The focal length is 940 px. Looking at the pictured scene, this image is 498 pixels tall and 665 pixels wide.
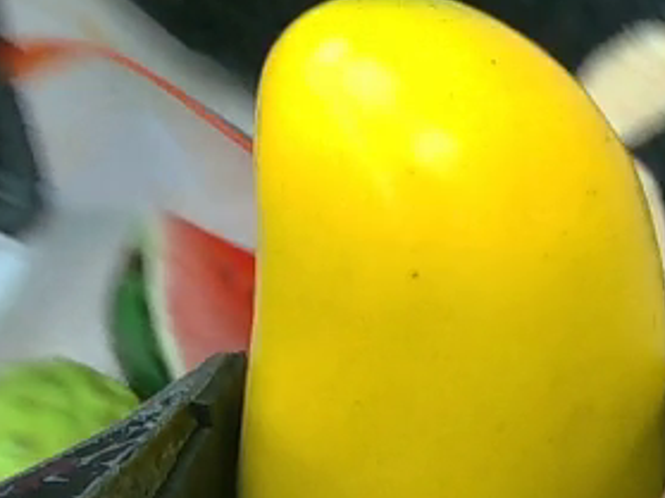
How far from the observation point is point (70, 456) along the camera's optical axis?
0.357 ft

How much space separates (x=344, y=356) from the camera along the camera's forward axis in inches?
4.41

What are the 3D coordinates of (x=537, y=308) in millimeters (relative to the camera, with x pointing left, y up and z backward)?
(-24, -7, -109)

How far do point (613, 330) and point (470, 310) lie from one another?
21mm

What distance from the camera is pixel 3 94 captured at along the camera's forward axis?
0.833 feet

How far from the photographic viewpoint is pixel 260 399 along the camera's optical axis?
4.95 inches

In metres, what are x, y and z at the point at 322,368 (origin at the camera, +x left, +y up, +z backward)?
(0.001, -0.014, -0.114)

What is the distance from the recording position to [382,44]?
0.377ft

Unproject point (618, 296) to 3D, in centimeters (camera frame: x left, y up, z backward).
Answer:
(-3.6, -0.6, -11.5)

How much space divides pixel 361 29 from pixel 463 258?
32 millimetres

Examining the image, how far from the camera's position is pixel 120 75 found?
0.60 meters

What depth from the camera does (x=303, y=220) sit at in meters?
0.11

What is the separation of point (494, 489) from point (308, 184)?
0.04 meters

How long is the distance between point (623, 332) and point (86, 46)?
550 millimetres

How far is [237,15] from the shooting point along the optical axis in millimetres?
526

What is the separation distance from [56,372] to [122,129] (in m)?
0.30

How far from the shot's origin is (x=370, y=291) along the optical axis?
0.358 ft

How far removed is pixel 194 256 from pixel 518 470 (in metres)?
0.23
